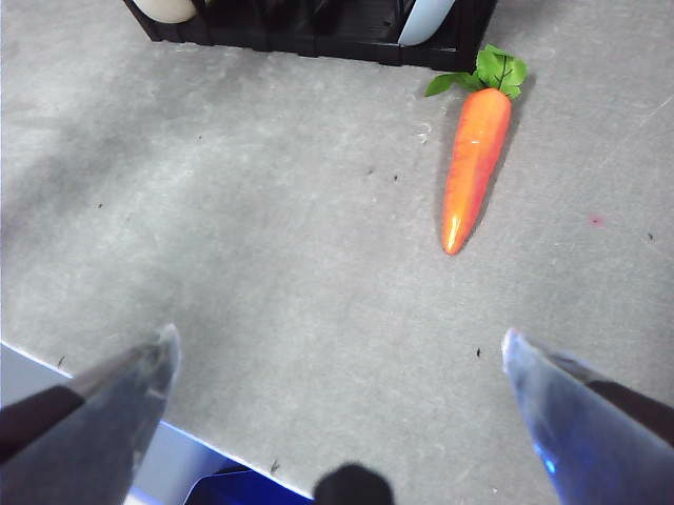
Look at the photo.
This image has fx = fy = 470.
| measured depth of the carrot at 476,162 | 36.7 cm |
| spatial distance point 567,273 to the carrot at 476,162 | 10.5 cm |
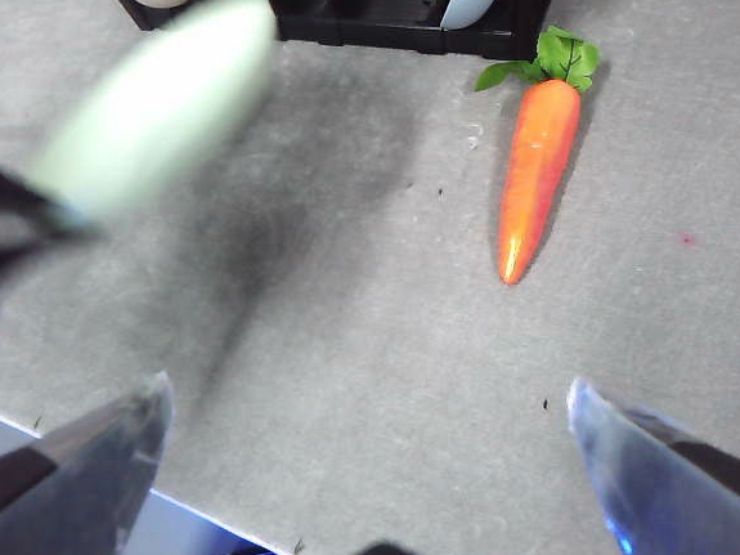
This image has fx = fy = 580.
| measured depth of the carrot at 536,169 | 36.5 cm |
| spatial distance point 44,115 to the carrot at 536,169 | 47.5 cm |
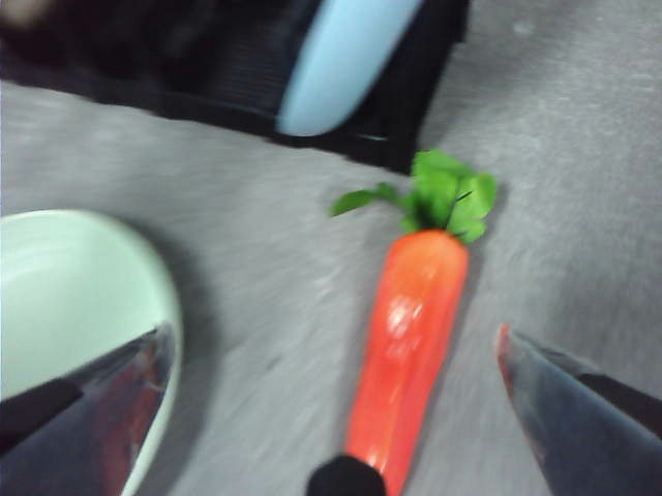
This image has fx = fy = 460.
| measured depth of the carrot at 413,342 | 19.9 cm |
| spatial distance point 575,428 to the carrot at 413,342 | 10.2 cm |
